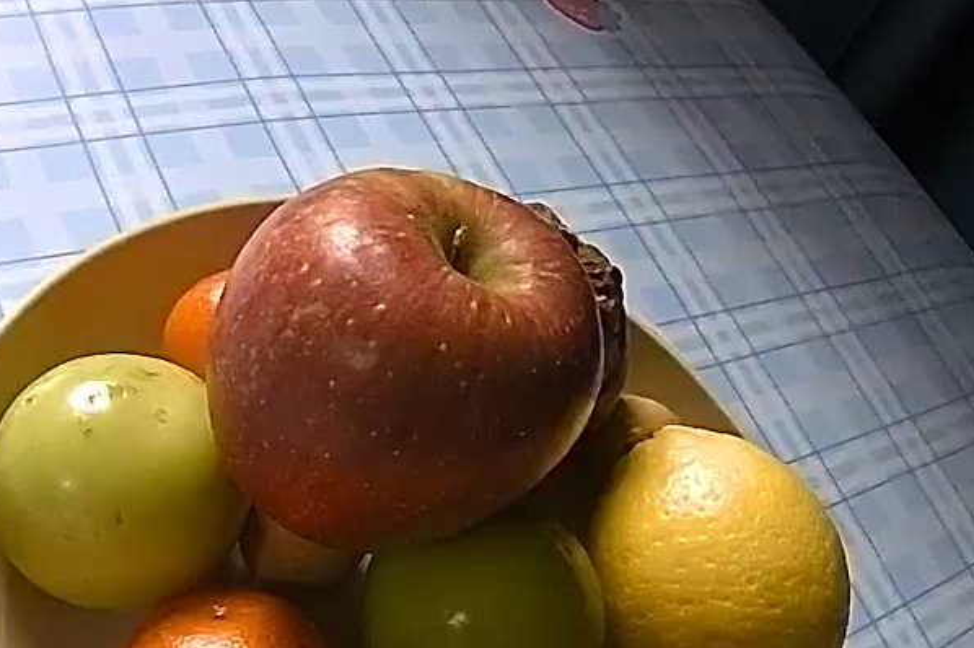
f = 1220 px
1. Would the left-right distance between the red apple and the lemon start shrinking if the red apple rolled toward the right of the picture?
yes
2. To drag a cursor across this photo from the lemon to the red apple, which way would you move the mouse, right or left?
left
